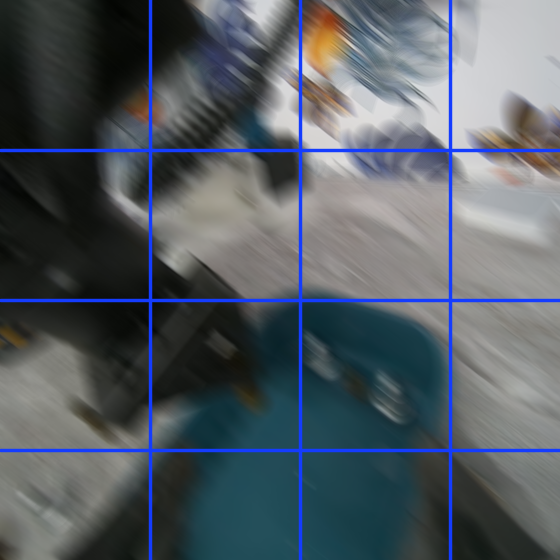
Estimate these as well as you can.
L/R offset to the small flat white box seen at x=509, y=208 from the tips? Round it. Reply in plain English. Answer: The lateral shift required before the jaws line up with the small flat white box seen at x=509, y=208 is 25 cm to the right.
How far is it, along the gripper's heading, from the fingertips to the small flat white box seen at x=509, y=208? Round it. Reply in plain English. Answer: Projected onto the approach axis, the distance from the fingertips to the small flat white box seen at x=509, y=208 comes to 32 cm.
